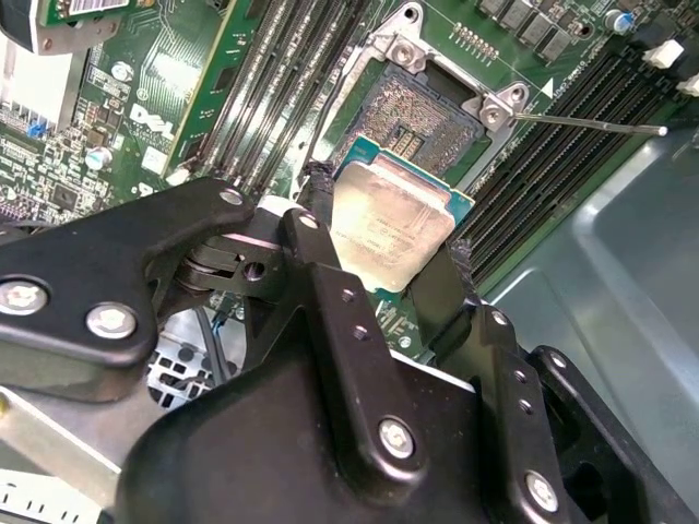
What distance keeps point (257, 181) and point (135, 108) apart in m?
0.062

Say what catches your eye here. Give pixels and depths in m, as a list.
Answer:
- cpu [395, 231]: 0.146 m
- locking lever [590, 123]: 0.143 m

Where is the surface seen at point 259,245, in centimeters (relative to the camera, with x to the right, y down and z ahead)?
(-2.1, -0.3, 10.1)

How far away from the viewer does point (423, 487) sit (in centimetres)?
6.5

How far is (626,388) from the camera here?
5.93 inches

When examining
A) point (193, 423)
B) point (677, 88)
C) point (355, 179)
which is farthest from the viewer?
point (677, 88)

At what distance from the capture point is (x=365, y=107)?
0.187 m

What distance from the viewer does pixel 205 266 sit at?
0.328ft

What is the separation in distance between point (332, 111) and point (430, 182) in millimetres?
71

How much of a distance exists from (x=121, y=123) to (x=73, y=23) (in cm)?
7.1

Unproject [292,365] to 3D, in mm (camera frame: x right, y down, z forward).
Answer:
(-9, 18, 73)

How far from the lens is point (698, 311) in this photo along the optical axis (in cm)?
14.3

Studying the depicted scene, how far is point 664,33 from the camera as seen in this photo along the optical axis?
15.5 cm

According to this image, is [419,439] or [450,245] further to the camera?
[450,245]

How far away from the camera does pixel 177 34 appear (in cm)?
17.6

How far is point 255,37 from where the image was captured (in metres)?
0.171

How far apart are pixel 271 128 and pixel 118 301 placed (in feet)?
0.477

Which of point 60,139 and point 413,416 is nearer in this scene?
point 413,416
